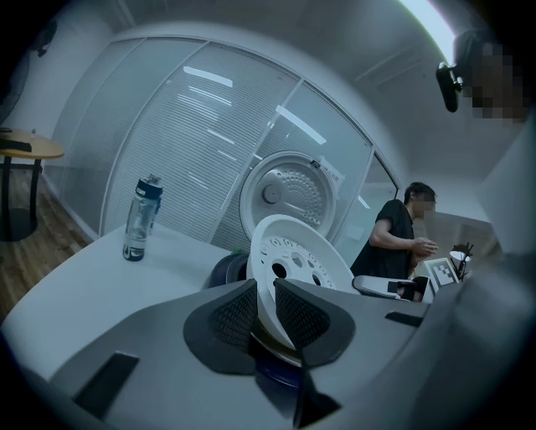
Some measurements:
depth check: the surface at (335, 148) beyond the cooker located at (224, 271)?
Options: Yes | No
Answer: Yes
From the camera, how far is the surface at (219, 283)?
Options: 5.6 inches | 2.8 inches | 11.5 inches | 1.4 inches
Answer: 5.6 inches
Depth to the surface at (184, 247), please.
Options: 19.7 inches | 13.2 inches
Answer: 19.7 inches
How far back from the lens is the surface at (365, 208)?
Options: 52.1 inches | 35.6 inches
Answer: 52.1 inches
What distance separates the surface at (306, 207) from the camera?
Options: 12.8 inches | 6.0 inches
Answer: 12.8 inches
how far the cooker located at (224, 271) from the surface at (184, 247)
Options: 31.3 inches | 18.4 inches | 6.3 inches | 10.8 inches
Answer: 18.4 inches
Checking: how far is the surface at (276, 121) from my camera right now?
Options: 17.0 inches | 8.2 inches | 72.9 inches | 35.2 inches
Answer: 35.2 inches
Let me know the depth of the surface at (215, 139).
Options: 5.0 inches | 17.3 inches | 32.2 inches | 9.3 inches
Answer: 32.2 inches
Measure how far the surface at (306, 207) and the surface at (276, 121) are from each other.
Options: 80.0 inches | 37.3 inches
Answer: 37.3 inches
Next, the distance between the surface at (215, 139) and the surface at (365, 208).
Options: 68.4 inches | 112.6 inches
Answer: 68.4 inches
